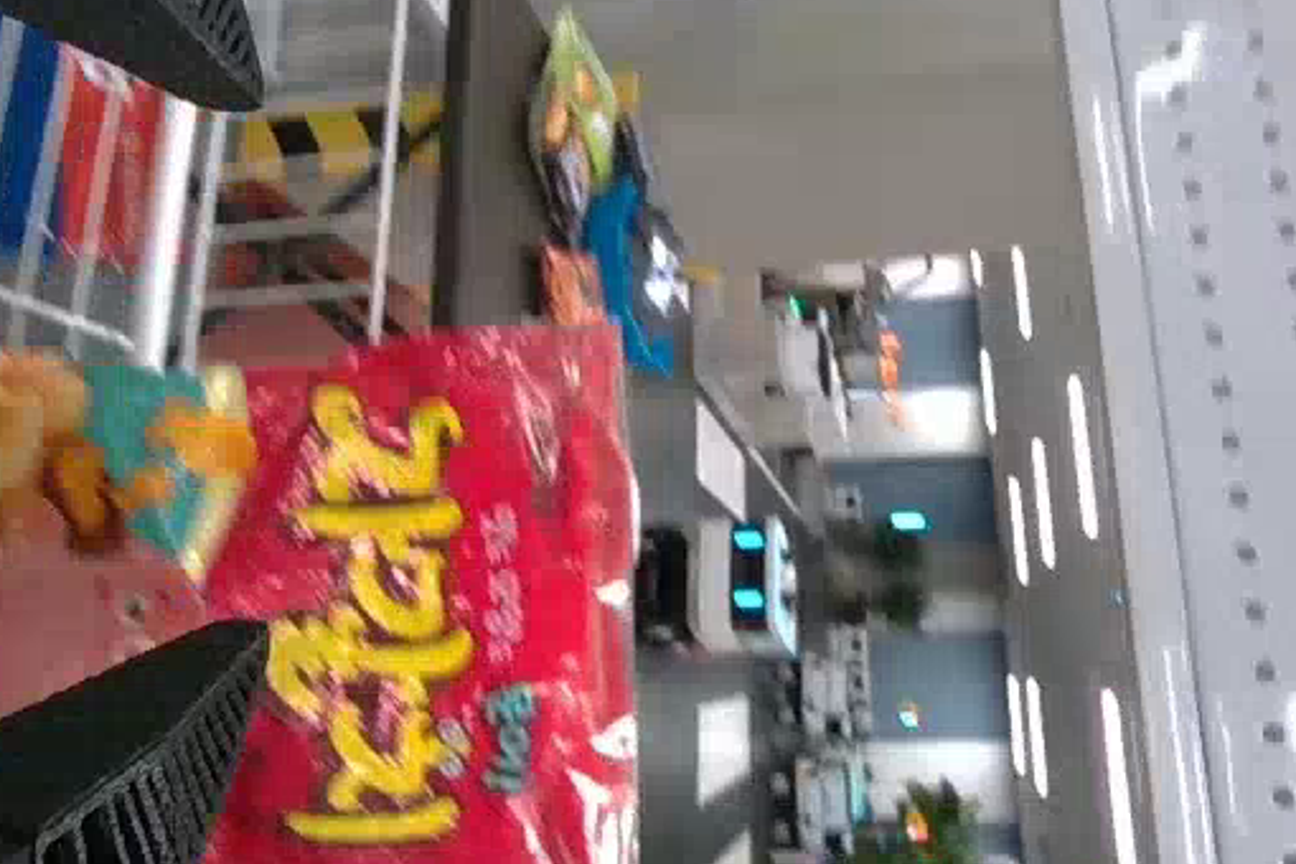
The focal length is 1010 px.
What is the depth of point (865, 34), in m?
1.67
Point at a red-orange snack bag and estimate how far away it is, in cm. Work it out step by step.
Position in the image: (430, 542)
Opposite edges: (212, 612), (628, 612)
Apparent size = 628 - 212 = 416 px
Physical size ≈ 12.4 cm
Distance from the camera = focal length × physical size / apparent size = 1010 × 12.4 / 416 = 30.1 cm
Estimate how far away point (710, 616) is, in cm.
440.0
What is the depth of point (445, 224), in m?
1.13
